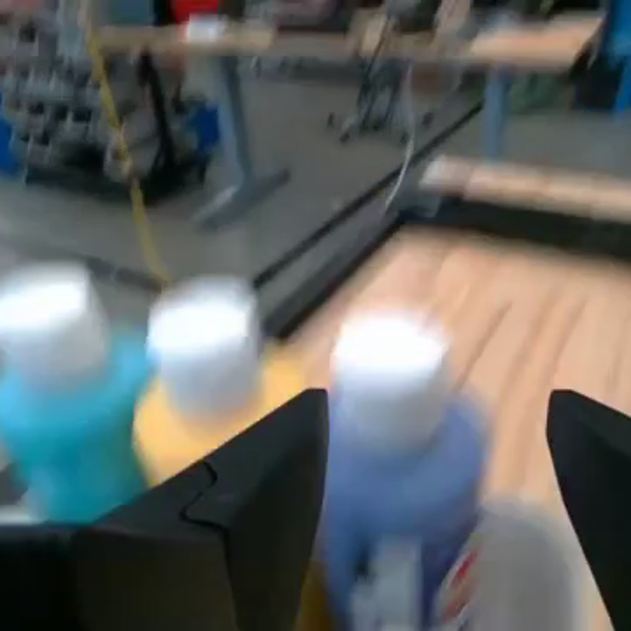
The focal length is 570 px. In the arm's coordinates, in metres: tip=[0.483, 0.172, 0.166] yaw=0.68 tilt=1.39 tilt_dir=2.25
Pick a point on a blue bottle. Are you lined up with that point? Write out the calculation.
Blue bottle: at (395, 446)
Going straight down, the gripper lands: below the image
Gap right in the image ≈ -0.009 m
Gap up in the image ≈ 0.014 m
Image right, in the arm's axes = (cos(yaw), sin(yaw)) = (cos(0.68), sin(0.68)) = (0.778, 0.629)
Image up, in the arm's axes = (-sin(yaw), cos(yaw)) = (-0.629, 0.778)
Move = gap right * image right + gap up * image up = -0.009 * (0.778, 0.629) + 0.014 * (-0.629, 0.778) = (-0.016, 0.005) m
New position = tip + move = (0.483, 0.172) + (-0.016, 0.005) = (0.467, 0.177) m
Length of the move = sqrt((-0.016)^2 + 0.005^2) = 0.017 m
Lined up (within 0.02 m)? 0.017 < 0.02, so yes
